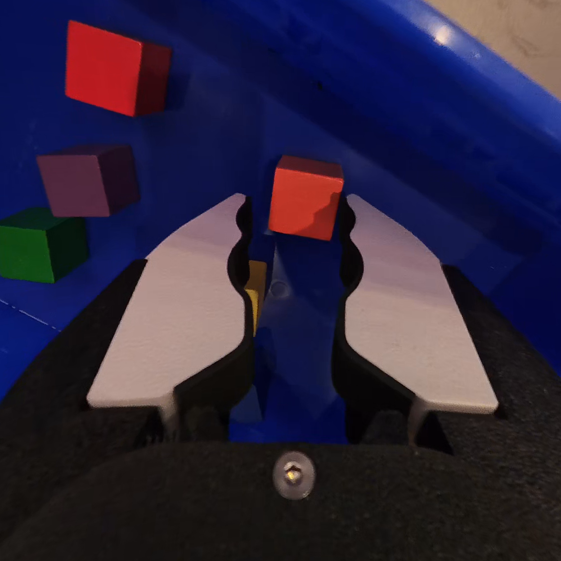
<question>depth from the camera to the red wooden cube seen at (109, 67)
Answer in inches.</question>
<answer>I'd estimate 4.5 inches.</answer>
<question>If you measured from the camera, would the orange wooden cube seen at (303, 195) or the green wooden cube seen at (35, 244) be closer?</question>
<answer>The orange wooden cube, I think.</answer>
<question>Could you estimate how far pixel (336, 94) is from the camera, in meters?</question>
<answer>Looks like 0.130 meters.</answer>
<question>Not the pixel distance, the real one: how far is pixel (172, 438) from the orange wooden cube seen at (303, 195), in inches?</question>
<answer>3.4 inches or so.</answer>
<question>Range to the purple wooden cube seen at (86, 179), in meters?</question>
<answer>The camera is 0.139 meters from the purple wooden cube seen at (86, 179).</answer>
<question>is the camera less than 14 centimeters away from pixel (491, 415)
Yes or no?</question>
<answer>yes</answer>
